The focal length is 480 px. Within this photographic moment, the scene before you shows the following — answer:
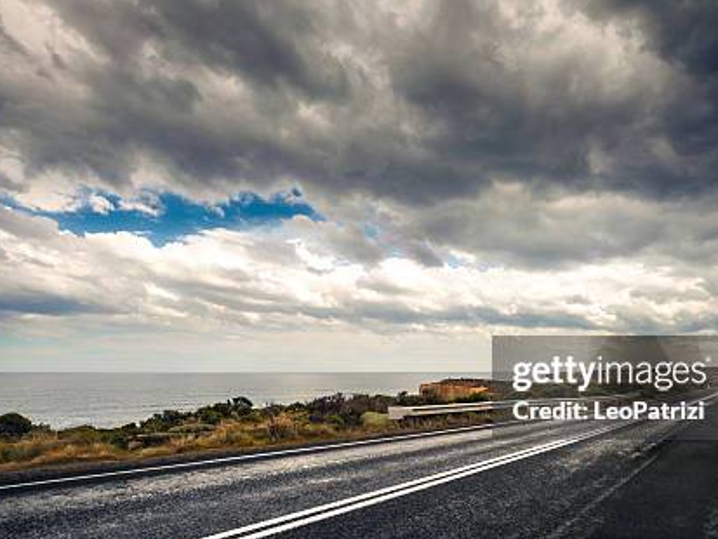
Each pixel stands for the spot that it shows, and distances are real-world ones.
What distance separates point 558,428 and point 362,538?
44.5 feet

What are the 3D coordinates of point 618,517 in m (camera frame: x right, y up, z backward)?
(3.33, -3.20, -5.82)

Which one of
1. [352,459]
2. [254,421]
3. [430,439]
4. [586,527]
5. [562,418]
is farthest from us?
[562,418]

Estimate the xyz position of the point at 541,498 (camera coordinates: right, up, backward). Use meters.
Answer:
(2.66, -3.35, -6.69)

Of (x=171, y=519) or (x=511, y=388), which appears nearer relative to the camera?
(x=171, y=519)

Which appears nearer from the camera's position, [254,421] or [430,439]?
[430,439]

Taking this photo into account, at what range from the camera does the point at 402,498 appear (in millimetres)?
6575

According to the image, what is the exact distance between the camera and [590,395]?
36.4 metres

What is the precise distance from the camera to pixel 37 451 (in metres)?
10.7

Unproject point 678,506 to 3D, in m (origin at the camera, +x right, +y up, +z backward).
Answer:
(4.54, -3.40, -6.38)

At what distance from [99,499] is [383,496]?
3779mm

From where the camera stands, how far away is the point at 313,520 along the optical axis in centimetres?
551

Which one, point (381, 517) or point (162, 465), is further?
point (162, 465)

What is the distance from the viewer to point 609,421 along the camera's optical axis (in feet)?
62.8

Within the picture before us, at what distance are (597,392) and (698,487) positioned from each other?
1472 inches

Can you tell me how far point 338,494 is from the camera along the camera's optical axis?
22.3 ft

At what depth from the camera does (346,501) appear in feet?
20.9

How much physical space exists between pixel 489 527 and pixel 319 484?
306cm

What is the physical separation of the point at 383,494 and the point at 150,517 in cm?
297

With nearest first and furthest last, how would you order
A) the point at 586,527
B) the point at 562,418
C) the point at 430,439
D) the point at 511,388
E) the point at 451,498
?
the point at 586,527 < the point at 451,498 < the point at 430,439 < the point at 562,418 < the point at 511,388

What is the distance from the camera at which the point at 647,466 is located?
367 inches

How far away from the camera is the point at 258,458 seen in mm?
10203

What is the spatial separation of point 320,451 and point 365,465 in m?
2.35
